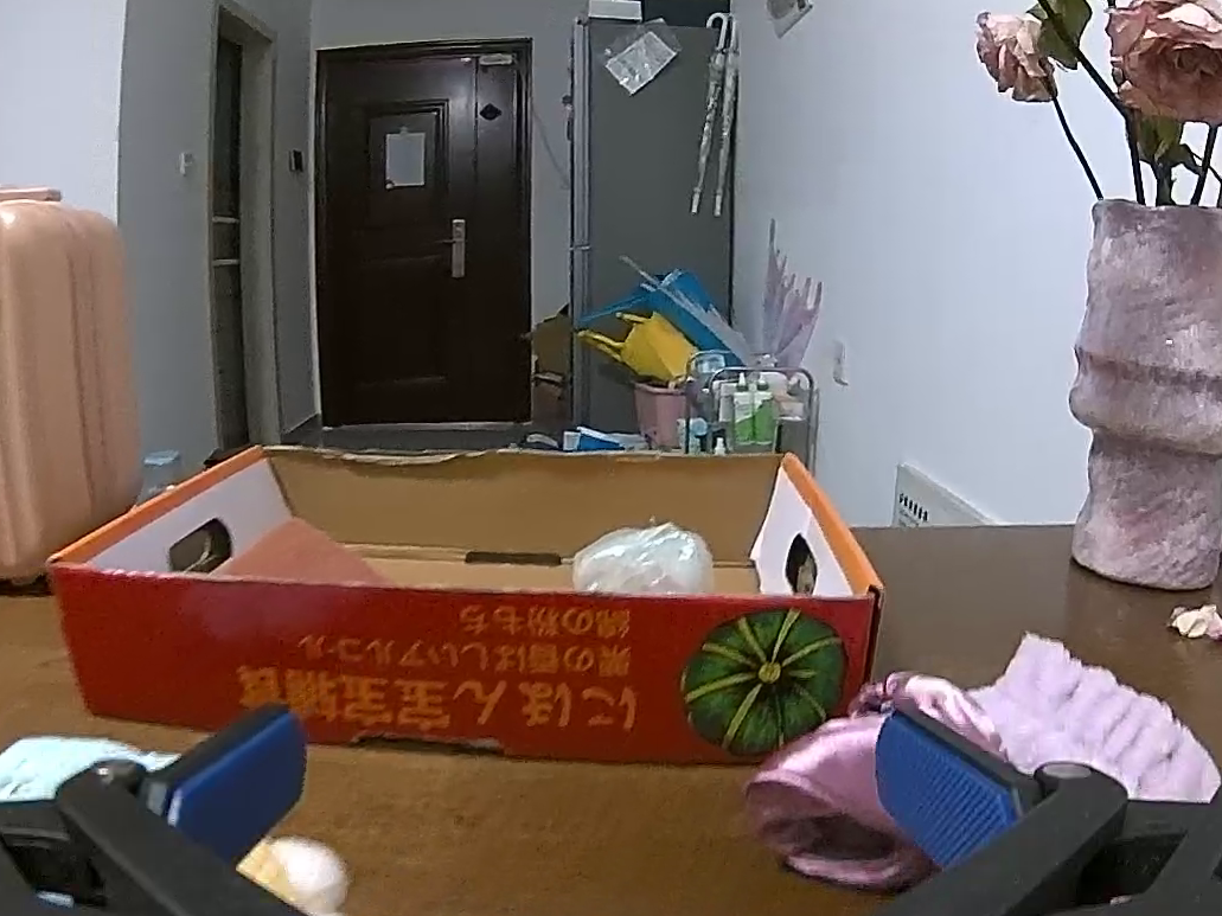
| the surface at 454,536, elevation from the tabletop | 0.8 inches. |
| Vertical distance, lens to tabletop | 7.0 inches. |
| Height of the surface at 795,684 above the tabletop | 1.4 inches. |
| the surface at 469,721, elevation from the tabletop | 0.7 inches. |
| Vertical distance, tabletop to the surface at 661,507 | 1.6 inches. |
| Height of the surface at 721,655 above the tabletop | 1.9 inches. |
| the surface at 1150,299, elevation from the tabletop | 7.2 inches. |
